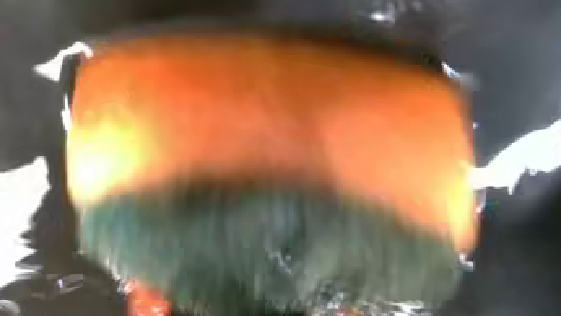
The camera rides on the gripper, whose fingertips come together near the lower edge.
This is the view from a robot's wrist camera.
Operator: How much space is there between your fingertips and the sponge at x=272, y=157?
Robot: The sponge at x=272, y=157 lies roughly 3.4 centimeters from the fingertips.
